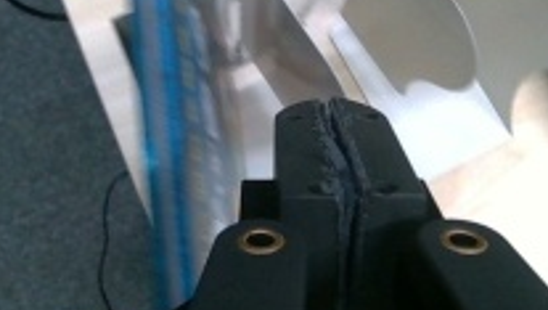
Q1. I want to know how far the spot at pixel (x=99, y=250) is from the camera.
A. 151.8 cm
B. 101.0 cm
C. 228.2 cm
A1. B

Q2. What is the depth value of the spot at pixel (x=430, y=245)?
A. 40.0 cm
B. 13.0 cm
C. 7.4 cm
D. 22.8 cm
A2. C

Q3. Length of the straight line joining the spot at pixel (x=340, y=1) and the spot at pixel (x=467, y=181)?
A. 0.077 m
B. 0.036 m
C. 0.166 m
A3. C

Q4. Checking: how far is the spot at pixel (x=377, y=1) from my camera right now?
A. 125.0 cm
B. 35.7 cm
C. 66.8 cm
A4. B

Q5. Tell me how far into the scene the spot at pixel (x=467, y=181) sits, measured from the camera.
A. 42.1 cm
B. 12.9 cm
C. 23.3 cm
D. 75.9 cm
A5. A

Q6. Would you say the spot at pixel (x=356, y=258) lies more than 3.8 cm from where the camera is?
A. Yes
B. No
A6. A

